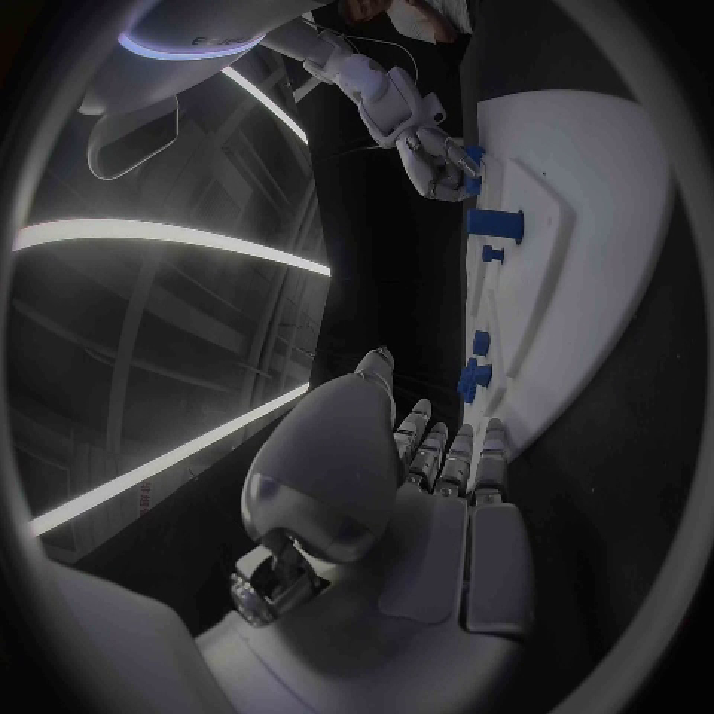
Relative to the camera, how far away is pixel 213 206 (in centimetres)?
161.6

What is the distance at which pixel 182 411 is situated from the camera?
166.5cm

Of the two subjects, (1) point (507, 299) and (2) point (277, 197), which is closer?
(1) point (507, 299)

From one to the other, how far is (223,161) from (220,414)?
8.071 feet

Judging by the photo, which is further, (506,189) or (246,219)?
(246,219)

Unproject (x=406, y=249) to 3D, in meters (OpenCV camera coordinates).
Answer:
(0.358, -0.655, 1.394)

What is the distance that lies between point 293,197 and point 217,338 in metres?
1.991

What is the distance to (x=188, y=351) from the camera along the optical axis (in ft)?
5.496

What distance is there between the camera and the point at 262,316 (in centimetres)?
246.7

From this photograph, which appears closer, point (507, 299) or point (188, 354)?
point (507, 299)

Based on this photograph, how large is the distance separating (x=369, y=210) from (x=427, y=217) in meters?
0.445

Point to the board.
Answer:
(595,223)

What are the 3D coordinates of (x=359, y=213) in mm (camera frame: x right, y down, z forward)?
(1, -906, 1412)

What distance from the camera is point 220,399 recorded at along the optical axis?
6.941 ft

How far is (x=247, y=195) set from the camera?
6.423 feet

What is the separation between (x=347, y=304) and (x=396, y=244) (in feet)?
2.113

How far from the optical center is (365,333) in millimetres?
1717

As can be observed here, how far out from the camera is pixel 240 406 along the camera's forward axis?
2391 mm
